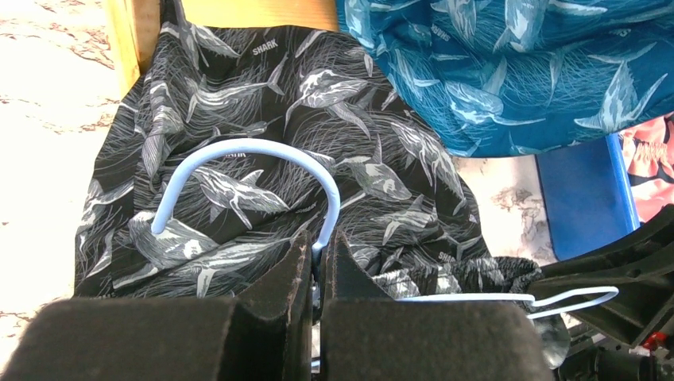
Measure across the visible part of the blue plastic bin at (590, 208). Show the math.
Physical size ≈ 12.1 cm
Opposite edges: (545, 207), (629, 187)
Size in pixels = √((629 - 545)² + (207 - 187)²) = 86 px
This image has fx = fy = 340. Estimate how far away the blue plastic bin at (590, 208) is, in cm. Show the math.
Distance = focal length · physical size / size in pixels = 340 · 12.1 / 86 = 47.8 cm
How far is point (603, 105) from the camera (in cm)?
28.9
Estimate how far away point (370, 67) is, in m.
0.366
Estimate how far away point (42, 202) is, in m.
0.267
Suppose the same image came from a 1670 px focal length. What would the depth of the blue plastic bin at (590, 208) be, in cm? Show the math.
Distance = focal length · physical size / size in pixels = 1670 · 12.1 / 86 = 235.0 cm
